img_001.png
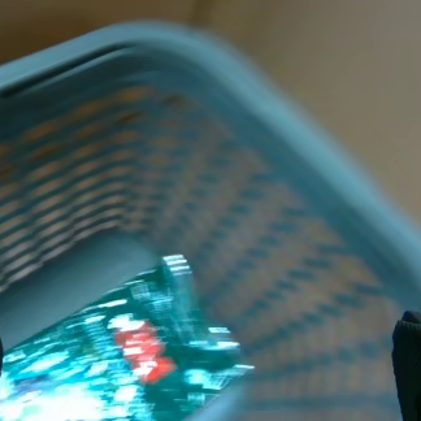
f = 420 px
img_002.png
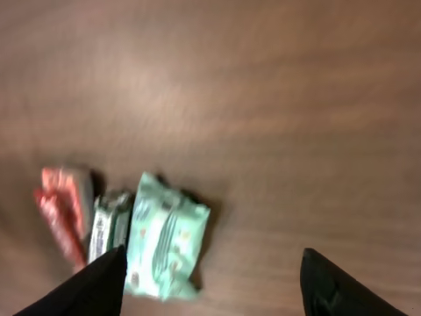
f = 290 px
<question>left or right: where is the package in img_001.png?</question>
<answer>left</answer>
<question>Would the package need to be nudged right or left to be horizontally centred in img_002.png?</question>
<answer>right</answer>
